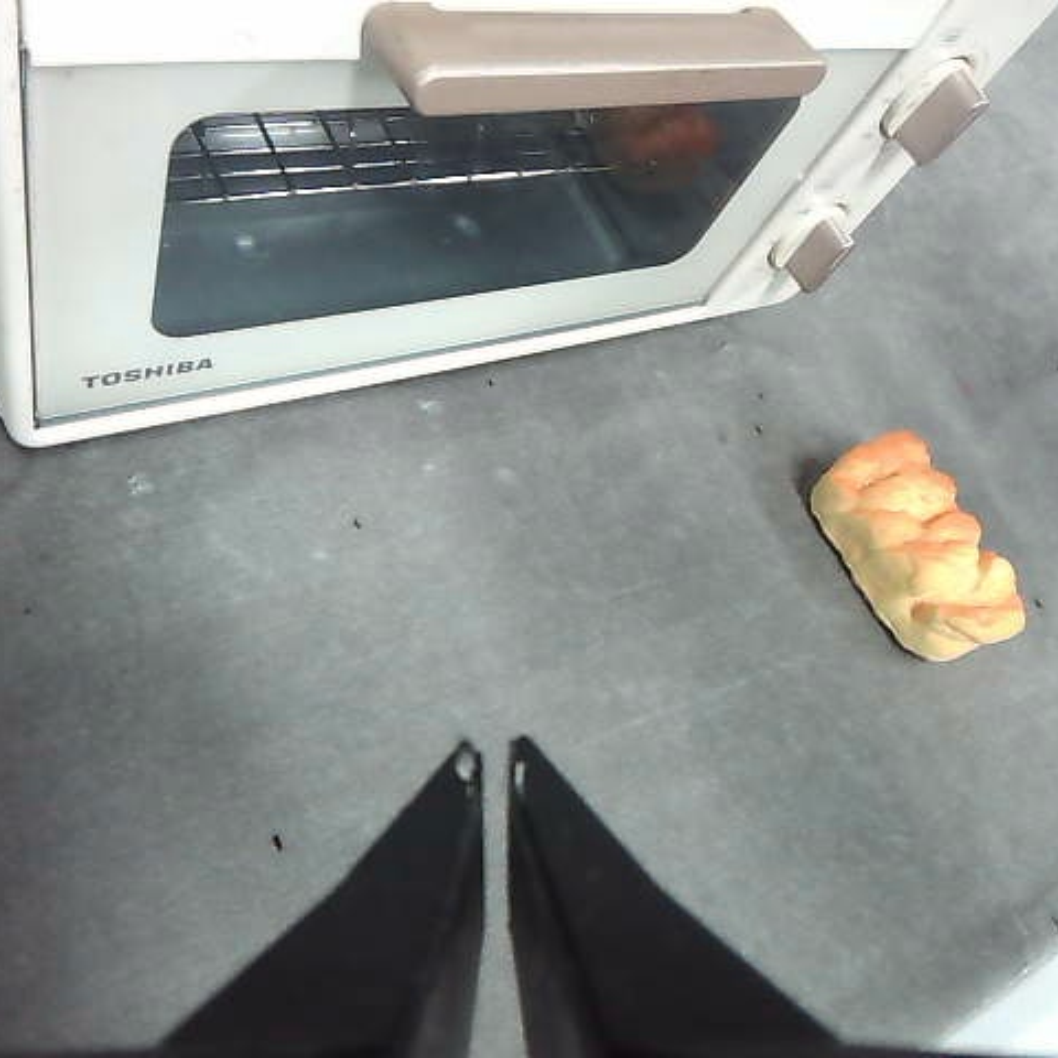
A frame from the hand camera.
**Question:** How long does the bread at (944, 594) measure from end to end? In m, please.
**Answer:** 0.103 m.

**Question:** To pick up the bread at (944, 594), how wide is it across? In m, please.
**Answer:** 0.057 m.

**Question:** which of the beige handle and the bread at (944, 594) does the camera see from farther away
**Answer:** The bread.

